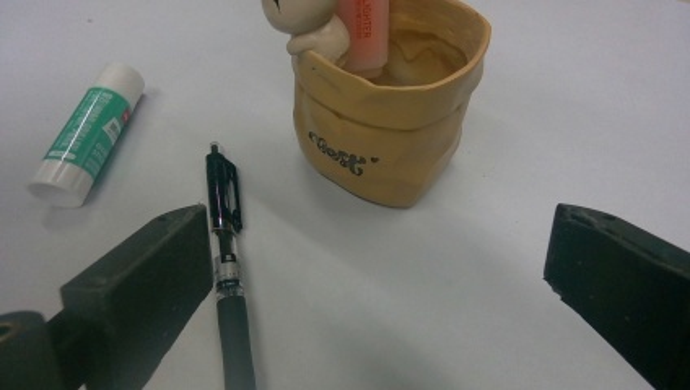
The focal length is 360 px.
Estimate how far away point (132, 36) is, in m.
0.290
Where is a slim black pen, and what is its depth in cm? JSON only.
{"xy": [222, 171], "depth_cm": 18.9}
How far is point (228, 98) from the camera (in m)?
0.237
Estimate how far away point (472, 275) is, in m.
0.157
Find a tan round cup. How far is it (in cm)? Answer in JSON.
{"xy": [379, 125], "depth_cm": 13.1}
